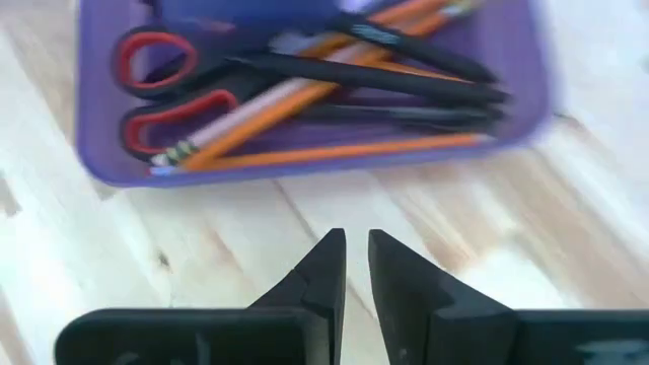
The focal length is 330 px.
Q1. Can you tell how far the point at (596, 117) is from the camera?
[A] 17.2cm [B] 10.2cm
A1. [A]

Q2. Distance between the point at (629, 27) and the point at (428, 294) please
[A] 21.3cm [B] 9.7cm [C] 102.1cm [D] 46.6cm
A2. [A]

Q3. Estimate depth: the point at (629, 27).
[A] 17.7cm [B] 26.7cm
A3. [A]

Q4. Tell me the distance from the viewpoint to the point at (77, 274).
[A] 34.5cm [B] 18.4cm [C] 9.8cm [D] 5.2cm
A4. [B]

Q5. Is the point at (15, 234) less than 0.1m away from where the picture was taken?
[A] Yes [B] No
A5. [B]

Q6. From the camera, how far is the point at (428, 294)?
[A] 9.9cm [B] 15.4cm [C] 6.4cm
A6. [C]

